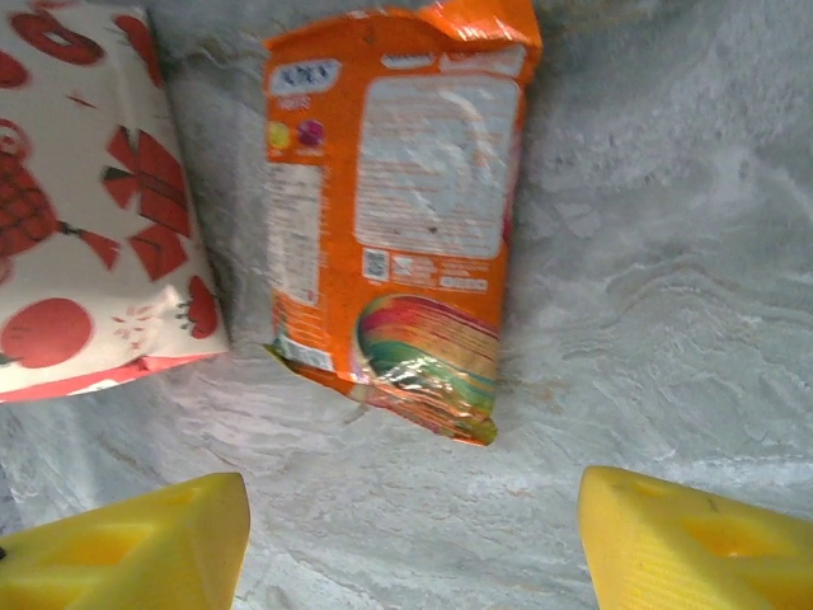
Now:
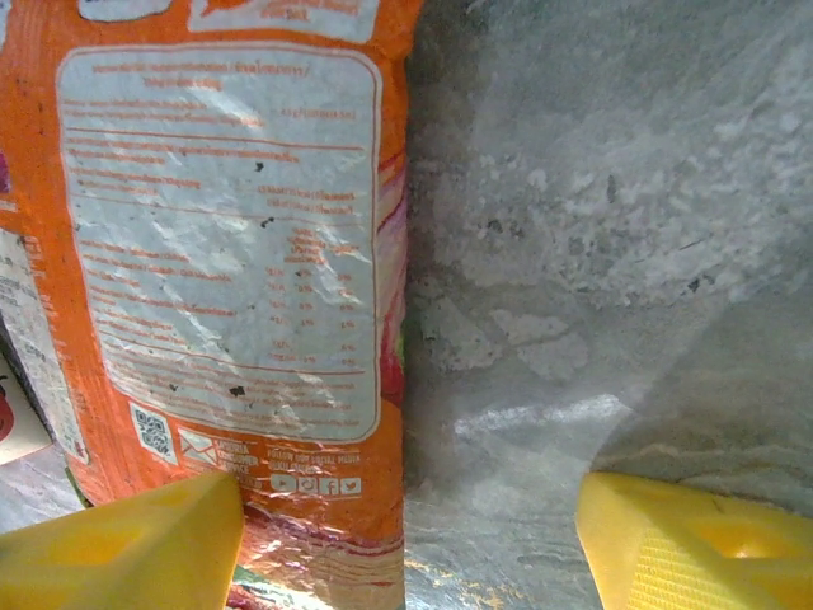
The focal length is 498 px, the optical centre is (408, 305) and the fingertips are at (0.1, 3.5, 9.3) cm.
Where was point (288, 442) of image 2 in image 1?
[454, 258]
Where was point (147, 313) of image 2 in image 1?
[393, 193]
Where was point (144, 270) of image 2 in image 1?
[397, 172]
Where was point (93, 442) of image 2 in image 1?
[324, 286]
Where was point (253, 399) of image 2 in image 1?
[440, 233]
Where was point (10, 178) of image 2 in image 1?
[324, 138]
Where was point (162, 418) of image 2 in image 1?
[385, 252]
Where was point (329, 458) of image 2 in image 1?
[473, 267]
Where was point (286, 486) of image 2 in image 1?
[448, 283]
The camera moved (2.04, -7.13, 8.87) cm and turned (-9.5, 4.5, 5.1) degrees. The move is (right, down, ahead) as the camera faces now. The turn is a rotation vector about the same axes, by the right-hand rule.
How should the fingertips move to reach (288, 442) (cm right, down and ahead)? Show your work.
Same point in image 1: (454, 258)
Lens distortion: small
Corrected for the turn = (454, 258) rotated by (9.5, -4.5, -5.1) degrees = (407, 171)
Parallax in y = 171 - 442 = -271 px
Pixels from centre = 171 - 305 = -134 px
Depth = (focal length × move down - pixels from centre × move ahead) / parallax = (498 × (-7.13) - (-134) × 8.87) / (-271) = (-3550.74 - (-1188.58)) / (-271) = -2362.16 / (-271) = 8.7 cm
Right of the camera = (x - centre x) × depth / focal length = (288 - 408) × 8.7 / 498 = -2.1 cm
Down from the camera = (y - centre y) × depth / focal length = (442 - 305) × 8.7 / 498 = 2.4 cm
Offset = (right, down, depth) - fingertips = (-2.1, 2.4, 8.7) - (0.1, 3.5, 9.3) = (-2.2, -1.1, -0.6) cm
Would the fingertips close on that exact spot? maybe
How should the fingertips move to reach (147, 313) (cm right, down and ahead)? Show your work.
Same point in image 1: (393, 193)
Lens distortion: small
Corrected for the turn = (393, 193) rotated by (9.5, -4.5, -5.1) degrees = (337, 105)
Parallax in y = 105 - 313 = -208 px
Pixels from centre = 105 - 305 = -200 px
Depth = (focal length × move down - pixels from centre × move ahead) / parallax = (498 × (-7.13) - (-200) × 8.87) / (-208) = (-3550.74 - (-1774)) / (-208) = -1776.74 / (-208) = 8.5 cm
Right of the camera = (x - centre x) × depth / focal length = (147 - 408) × 8.5 / 498 = -4.5 cm
Down from the camera = (y - centre y) × depth / focal length = (313 - 305) × 8.5 / 498 = 0.1 cm
Offset = (right, down, depth) - fingertips = (-4.5, 0.1, 8.5) - (0.1, 3.5, 9.3) = (-4.6, -3.4, -0.8) cm
Would the fingertips close on that exact spot? no
